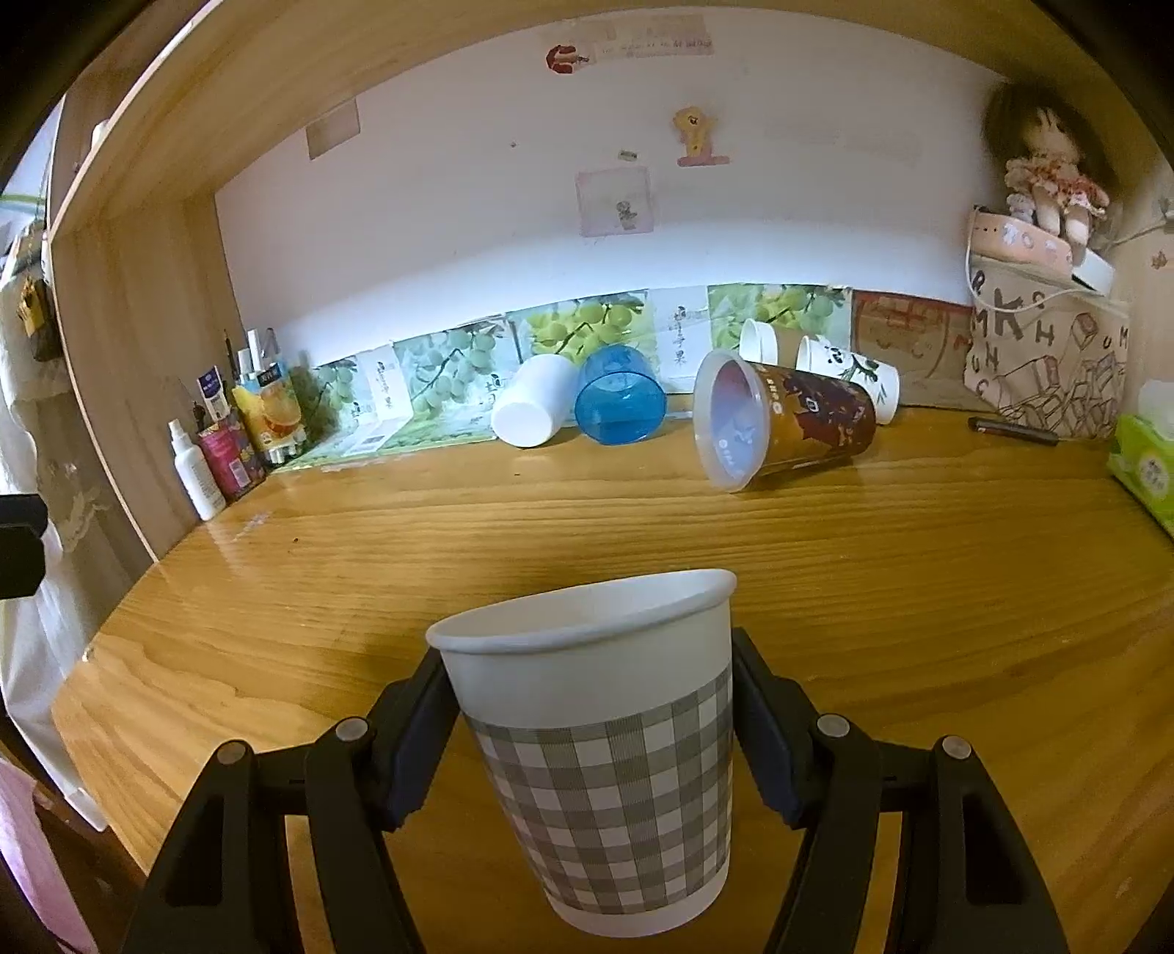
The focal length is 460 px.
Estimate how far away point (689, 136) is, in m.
0.313
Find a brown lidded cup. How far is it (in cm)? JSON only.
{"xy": [785, 430], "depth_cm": 24.0}
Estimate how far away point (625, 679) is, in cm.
7.1
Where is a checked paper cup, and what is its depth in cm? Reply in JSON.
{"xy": [599, 770], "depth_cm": 7.1}
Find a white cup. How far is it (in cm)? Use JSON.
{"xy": [531, 410], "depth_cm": 36.0}
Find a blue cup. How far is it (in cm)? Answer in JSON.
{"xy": [621, 406], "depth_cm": 34.6}
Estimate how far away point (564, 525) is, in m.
0.284
